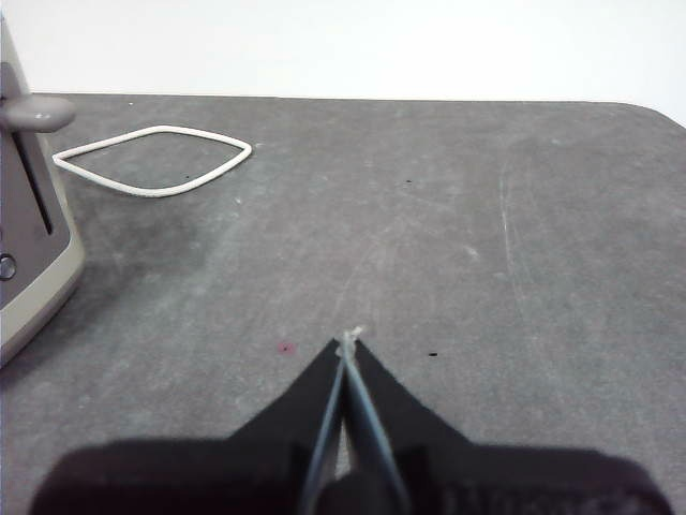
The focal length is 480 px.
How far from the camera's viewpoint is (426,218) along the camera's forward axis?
0.432 meters

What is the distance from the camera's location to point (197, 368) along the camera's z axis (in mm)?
282

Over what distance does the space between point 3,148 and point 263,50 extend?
0.513 meters

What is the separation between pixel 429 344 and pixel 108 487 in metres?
0.260

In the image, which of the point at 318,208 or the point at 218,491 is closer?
the point at 218,491

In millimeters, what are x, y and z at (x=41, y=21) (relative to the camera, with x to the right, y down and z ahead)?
(-441, -333, 685)

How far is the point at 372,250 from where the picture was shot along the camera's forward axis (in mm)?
387

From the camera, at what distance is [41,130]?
0.242 metres

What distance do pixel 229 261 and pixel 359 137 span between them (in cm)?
28.7

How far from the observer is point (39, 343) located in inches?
11.62

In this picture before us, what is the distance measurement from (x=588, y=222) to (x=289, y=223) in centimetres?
26.3

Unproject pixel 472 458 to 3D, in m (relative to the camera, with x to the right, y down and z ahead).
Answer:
(0.014, 0.024, 0.057)

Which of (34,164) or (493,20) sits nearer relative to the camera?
(34,164)

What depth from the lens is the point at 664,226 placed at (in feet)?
1.390

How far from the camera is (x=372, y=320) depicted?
318 mm

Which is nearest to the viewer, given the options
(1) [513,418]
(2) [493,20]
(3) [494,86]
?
(1) [513,418]

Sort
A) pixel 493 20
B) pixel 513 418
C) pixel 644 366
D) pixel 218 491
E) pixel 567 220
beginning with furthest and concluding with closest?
pixel 493 20, pixel 567 220, pixel 644 366, pixel 513 418, pixel 218 491

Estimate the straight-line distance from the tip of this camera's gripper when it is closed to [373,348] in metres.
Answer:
0.167

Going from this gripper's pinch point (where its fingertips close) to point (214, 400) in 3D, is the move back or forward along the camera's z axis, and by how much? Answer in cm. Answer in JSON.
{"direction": "forward", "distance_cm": 12.9}

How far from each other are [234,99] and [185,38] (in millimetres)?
103

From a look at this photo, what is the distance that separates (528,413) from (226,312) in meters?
0.194

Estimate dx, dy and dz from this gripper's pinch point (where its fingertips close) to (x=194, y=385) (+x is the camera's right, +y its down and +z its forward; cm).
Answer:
(-8.8, 4.7, 13.7)

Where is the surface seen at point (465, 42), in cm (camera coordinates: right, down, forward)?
(16.1, -30.1, 68.4)

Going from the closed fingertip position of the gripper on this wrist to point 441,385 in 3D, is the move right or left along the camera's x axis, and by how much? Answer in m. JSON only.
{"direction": "right", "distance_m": 0.051}

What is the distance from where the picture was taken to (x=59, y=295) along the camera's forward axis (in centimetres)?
30.0

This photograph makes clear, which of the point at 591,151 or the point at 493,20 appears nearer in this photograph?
the point at 591,151

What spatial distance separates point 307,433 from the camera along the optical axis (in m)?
0.081
